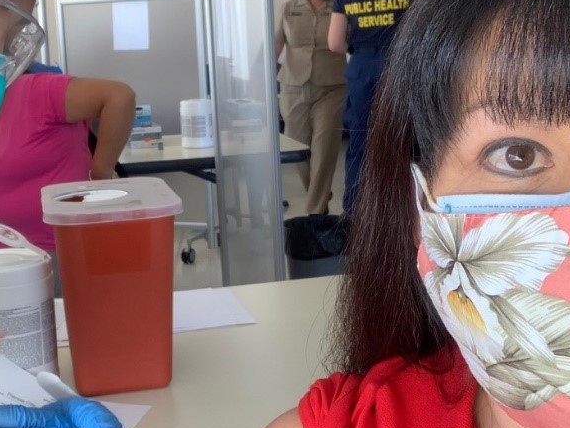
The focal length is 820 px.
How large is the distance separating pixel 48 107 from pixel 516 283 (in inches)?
80.2

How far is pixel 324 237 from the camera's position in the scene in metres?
2.80

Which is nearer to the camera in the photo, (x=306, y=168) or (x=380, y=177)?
(x=380, y=177)

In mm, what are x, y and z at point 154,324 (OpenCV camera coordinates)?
(-209, 178, 1306)

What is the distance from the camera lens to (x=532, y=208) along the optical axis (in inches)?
31.3

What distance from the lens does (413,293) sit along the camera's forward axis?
1057 mm

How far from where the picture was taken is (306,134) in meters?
5.92

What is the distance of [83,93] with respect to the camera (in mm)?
2634

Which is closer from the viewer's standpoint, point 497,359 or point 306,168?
point 497,359

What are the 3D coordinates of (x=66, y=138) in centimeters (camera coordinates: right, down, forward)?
(-71, -25, 260)

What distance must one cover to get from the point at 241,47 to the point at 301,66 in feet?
9.63

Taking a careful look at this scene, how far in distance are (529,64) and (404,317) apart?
0.39m

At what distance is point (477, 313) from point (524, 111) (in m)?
0.20

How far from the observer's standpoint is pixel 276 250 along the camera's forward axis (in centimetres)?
279

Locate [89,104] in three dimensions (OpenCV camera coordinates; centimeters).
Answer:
(-65, -36, 265)

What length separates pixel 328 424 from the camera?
0.89 meters

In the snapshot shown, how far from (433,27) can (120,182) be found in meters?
0.74

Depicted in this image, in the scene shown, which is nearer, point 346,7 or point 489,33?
point 489,33

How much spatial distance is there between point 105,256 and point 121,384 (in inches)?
8.6

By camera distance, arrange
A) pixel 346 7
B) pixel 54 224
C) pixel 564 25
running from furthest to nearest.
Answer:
pixel 346 7 > pixel 54 224 > pixel 564 25

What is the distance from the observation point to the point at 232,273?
3645 mm

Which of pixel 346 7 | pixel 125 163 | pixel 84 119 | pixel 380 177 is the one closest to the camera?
pixel 380 177

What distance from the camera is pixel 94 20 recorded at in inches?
166
